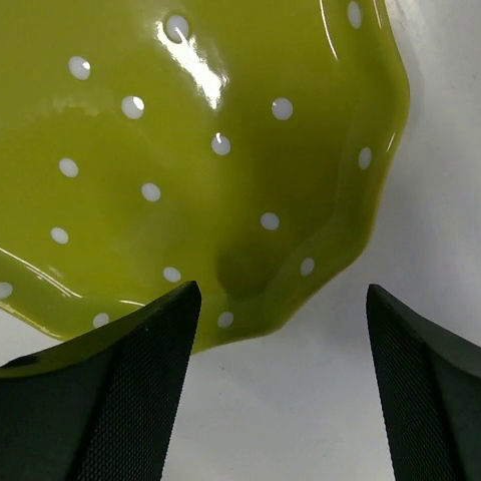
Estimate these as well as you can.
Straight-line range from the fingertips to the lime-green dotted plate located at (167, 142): 6.9 cm.
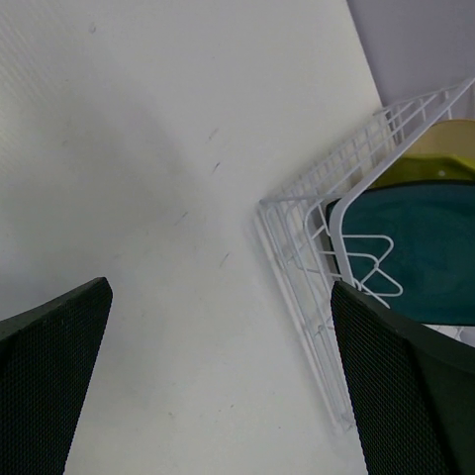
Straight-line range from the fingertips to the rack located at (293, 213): 28.7 cm.
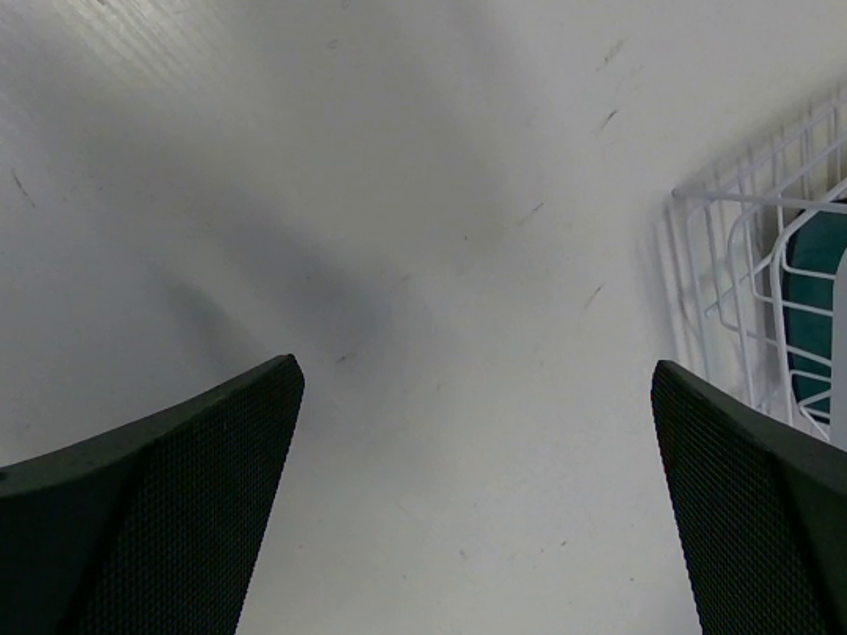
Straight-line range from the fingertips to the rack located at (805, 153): 31.7 cm.
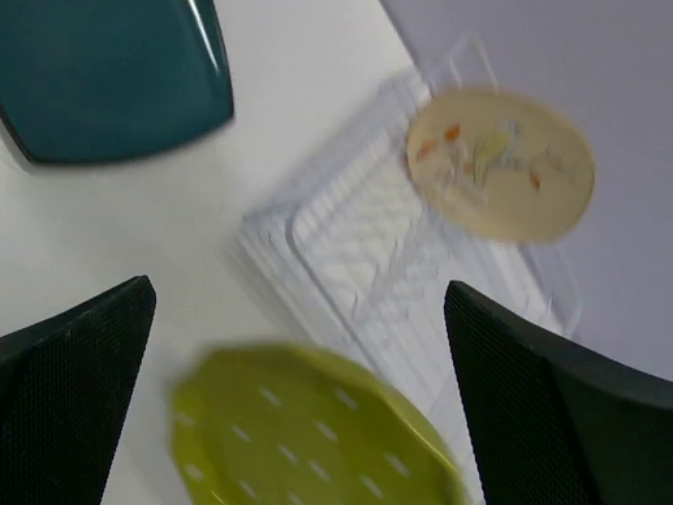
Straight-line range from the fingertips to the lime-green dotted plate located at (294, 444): 18.5 cm.
